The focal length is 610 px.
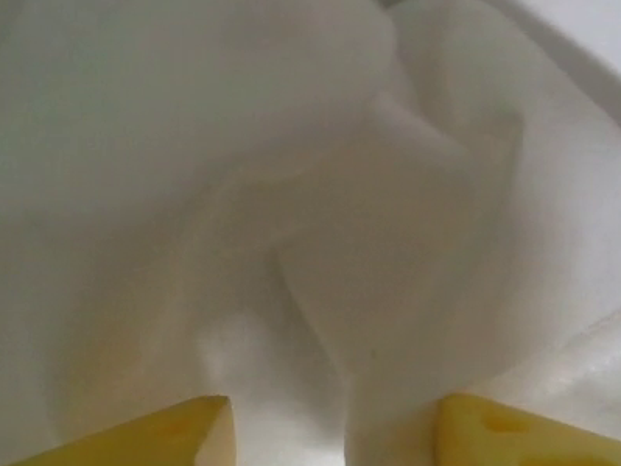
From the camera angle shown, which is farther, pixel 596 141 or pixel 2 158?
pixel 596 141

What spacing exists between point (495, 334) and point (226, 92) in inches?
2.52

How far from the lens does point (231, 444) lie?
0.10 metres

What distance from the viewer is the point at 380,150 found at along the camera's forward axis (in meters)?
0.10

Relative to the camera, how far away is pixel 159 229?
0.10 meters

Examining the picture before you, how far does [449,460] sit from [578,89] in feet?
0.26

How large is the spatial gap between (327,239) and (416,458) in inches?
1.60

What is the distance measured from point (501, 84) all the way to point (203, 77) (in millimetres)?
56

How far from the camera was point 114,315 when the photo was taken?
97 millimetres

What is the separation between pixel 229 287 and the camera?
104 millimetres

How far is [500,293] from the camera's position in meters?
0.11

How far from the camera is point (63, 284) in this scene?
93 mm

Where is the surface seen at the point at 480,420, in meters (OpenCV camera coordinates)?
(0.023, 0.025, 0.081)

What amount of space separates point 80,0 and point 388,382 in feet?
0.26

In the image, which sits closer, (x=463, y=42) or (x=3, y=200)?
(x=3, y=200)

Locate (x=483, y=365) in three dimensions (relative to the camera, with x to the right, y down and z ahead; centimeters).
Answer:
(3.1, 2.4, 11.0)

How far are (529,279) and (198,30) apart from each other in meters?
0.07

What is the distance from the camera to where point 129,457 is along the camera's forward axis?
0.244ft

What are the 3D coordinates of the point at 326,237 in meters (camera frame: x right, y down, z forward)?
(0.003, 0.001, 0.106)

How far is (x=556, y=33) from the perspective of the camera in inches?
4.87

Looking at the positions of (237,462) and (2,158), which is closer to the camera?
(2,158)
